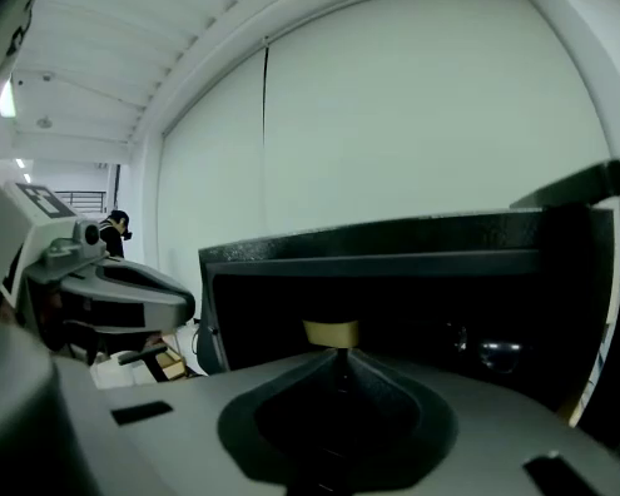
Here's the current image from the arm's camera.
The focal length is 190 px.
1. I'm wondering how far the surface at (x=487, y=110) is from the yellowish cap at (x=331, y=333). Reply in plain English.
My estimate is 96.3 cm.
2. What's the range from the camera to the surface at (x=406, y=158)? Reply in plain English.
Looks like 65.3 cm.
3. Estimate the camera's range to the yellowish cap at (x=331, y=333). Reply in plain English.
27.2 cm from the camera.
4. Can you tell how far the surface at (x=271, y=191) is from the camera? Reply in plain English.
103.8 cm.
